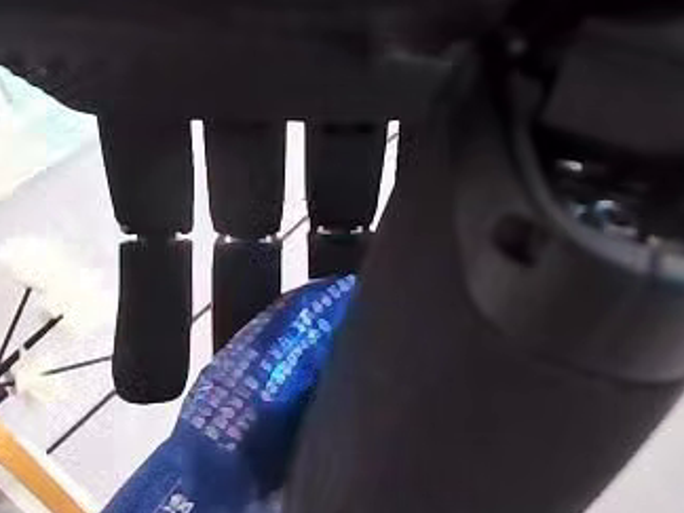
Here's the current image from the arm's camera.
Operator: Identify the one closer to the camera: the spot at (545, 395) or the spot at (131, 267).
Robot: the spot at (545, 395)
Operator: Would you say the spot at (178, 505) or the spot at (169, 11) is farther from the camera?
Robot: the spot at (178, 505)
Operator: Can you tell how far the spot at (473, 425) is from the camera (cm)?
Robot: 6.0cm
Operator: Depth estimate for the spot at (381, 402), please. Measure in cm.
Robot: 6.4cm
Operator: depth of the spot at (70, 36)
Measure in cm.
Robot: 5.8cm
Operator: Please compute the straight-line distance between the spot at (473, 425) and the spot at (178, 505). Measure in cm.
Robot: 5.3cm
